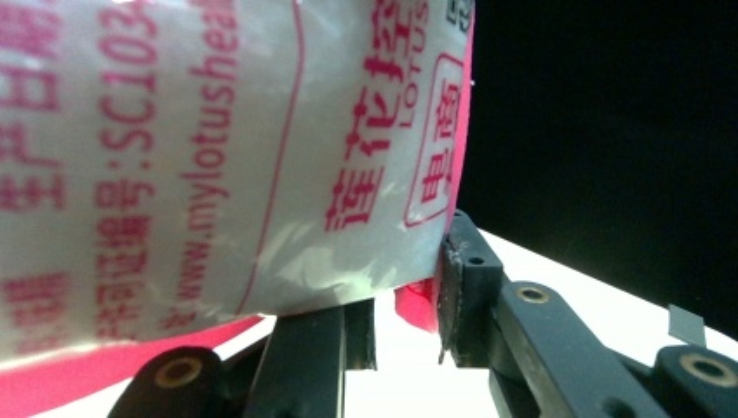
Operator: Looking at this photo, what's the depth of the spot at <373, 223>?
Robot: 6.5 centimetres.
Operator: What is the distance between the spot at <357, 310> and the spot at <427, 229>, measured point to point?
Robot: 2.2 centimetres.
Operator: Of the spot at <201, 54> and the spot at <427, 229>, which lies nearer to the camera?
Robot: The spot at <201, 54>.
